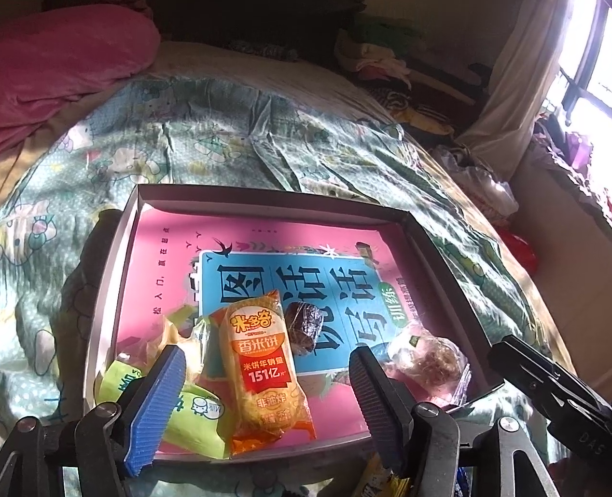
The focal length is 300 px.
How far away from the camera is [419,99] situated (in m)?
1.51

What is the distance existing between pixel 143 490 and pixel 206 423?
53 millimetres

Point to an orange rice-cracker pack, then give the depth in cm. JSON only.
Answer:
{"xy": [262, 372], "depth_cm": 15.5}

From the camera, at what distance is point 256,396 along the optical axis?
146mm

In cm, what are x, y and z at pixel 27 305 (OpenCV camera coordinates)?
(-21.3, 4.0, 15.2)

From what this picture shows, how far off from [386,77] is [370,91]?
0.466ft

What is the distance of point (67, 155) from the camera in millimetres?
293

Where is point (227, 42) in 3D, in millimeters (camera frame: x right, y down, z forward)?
(-433, -1294, 1477)

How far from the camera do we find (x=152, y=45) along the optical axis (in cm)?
70.2

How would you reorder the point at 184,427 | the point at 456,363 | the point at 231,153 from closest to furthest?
1. the point at 184,427
2. the point at 456,363
3. the point at 231,153

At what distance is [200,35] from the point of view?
142.7 cm

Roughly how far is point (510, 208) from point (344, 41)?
1.34m

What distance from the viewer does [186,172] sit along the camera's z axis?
324 mm

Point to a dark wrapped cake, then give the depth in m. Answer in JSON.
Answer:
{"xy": [303, 329], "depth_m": 0.186}

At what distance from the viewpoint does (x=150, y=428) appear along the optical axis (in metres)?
0.07

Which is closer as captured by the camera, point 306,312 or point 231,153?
point 306,312

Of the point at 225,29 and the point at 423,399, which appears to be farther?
the point at 225,29

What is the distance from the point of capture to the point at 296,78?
1007 mm

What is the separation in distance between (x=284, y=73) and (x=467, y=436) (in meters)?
1.23

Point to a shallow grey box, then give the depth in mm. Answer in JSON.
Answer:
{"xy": [110, 275], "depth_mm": 172}
